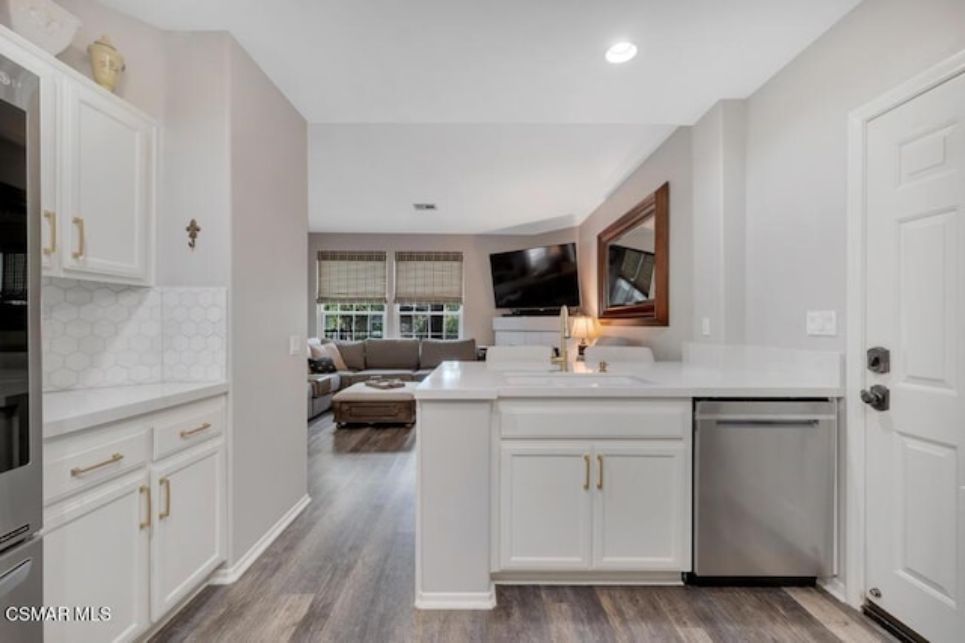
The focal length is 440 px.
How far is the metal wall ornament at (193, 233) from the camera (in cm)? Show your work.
Endpoints: (196, 219), (187, 245)
Real span ≈ 12.5 cm
Apparent span = √((196 - 187)² + (245 - 219)²) = 28 px
Depth = focal length × real span / apparent span = 440 × 12.5 / 28 = 196.4 cm
